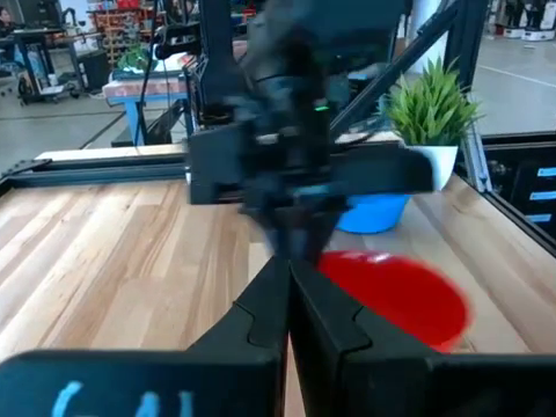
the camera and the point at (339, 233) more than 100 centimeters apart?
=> nope
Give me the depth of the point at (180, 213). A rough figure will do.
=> about 52 centimeters
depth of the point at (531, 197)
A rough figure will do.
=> about 63 centimeters
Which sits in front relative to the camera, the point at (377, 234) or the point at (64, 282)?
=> the point at (64, 282)
